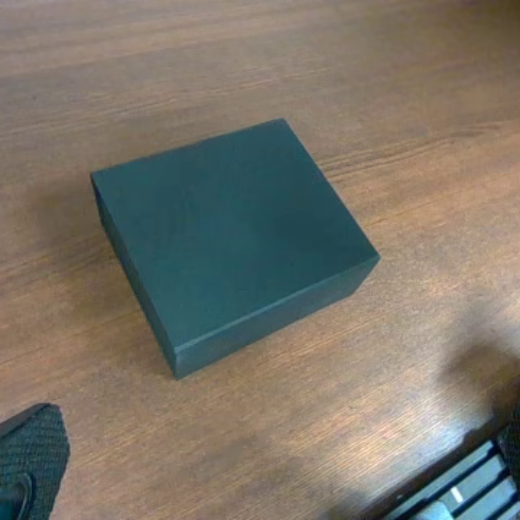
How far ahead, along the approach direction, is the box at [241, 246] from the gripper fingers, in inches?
11.7 inches

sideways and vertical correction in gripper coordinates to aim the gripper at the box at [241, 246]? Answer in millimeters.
Left: 42 millimeters and down: 94 millimeters

